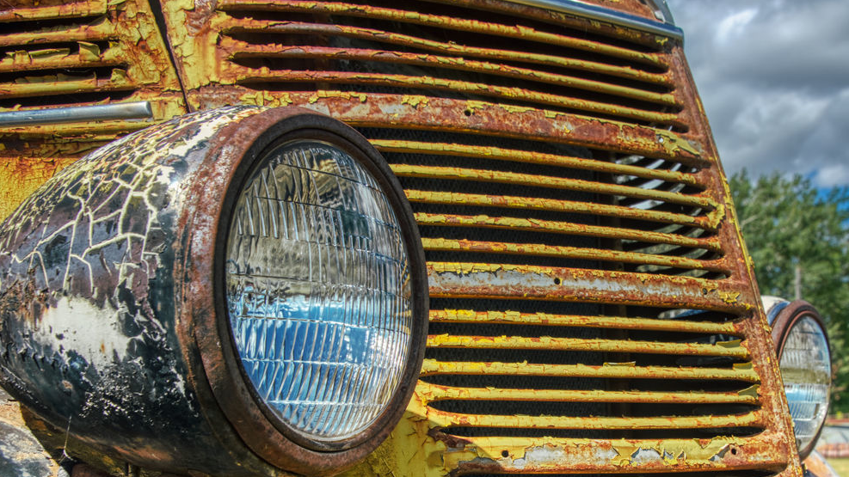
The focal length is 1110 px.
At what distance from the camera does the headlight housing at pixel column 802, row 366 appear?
around 1.50 m
